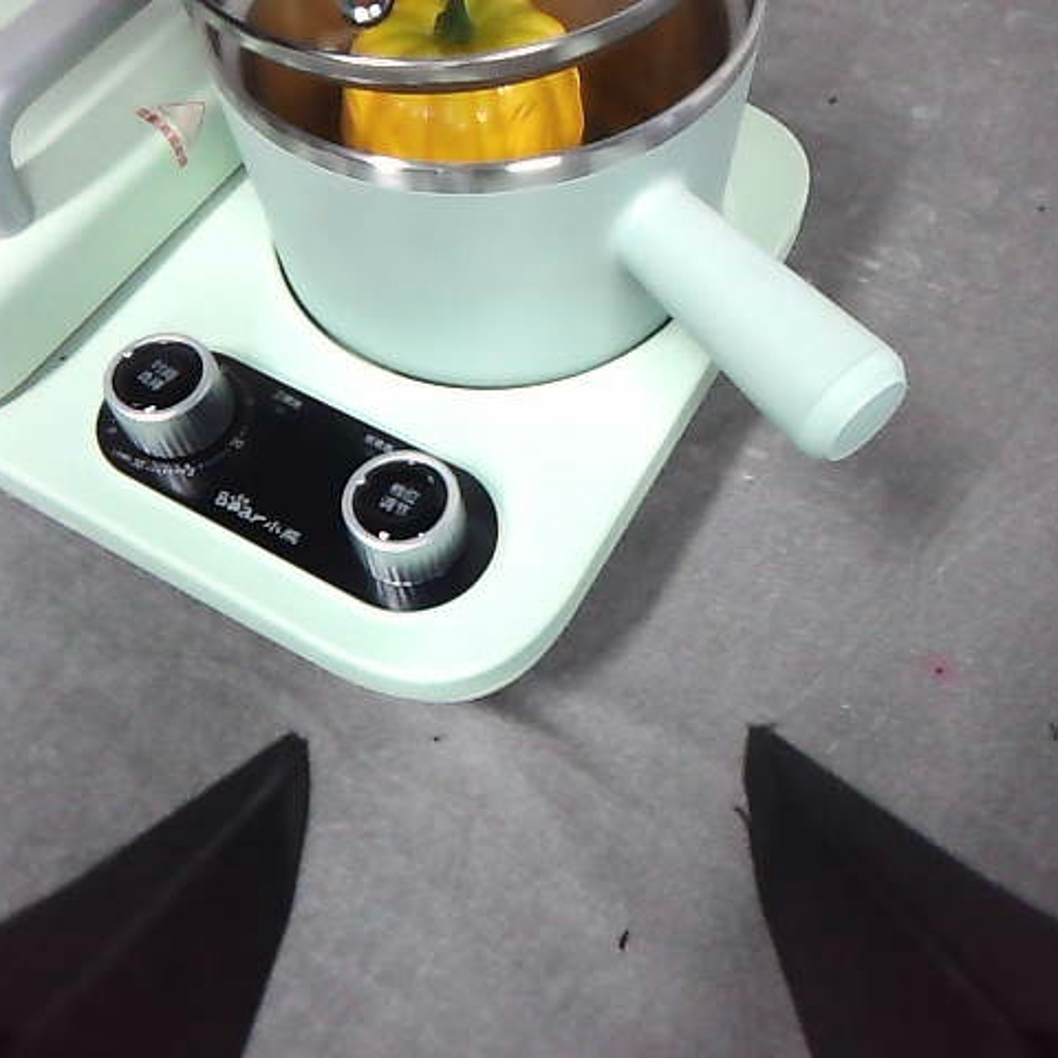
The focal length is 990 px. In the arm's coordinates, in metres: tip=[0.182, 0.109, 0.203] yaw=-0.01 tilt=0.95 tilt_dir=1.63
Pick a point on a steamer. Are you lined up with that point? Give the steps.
Steamer: pixel (483, 254)
Spot straight below the gripper: (578, 993)
Error right in the picture ≈ -0.017 m
Error up in the picture ≈ 0.159 m
Picture right, in the arm's axes = (cos(yaw), sin(yaw)) = (cos(-0.01), sin(-0.01)) = (1.000, -0.010)
Picture up, in the arm's axes = (-sin(yaw), cos(yaw)) = (0.010, 1.000)
Move = error right × picture right + error up × picture up = -0.017 × (1.000, -0.010) + 0.159 × (0.010, 1.000) = (-0.015, 0.159) m
Goal = tip + move = (0.182, 0.109) + (-0.015, 0.159) = (0.167, 0.268) m
Length of the move = √((-0.015)² + 0.159²) = 0.160 m
Lined up (within 0.02 m)? 0.160 ≥ 0.02, so no
